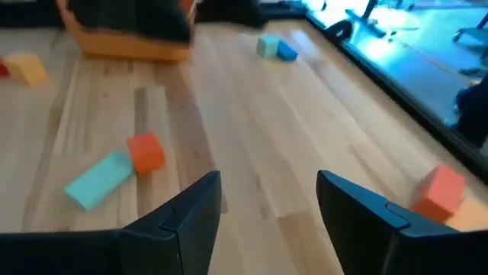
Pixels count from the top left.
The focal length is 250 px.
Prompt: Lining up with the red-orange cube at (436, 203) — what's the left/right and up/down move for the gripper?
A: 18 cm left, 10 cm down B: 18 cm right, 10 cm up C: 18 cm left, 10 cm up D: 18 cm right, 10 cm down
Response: D

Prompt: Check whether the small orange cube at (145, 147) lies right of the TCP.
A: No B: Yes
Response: A

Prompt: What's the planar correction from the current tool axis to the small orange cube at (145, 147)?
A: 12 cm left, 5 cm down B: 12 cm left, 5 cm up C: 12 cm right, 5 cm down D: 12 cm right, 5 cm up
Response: A

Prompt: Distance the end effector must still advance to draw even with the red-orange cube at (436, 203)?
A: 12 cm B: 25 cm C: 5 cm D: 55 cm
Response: A

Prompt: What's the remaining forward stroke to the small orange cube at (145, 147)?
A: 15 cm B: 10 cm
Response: A

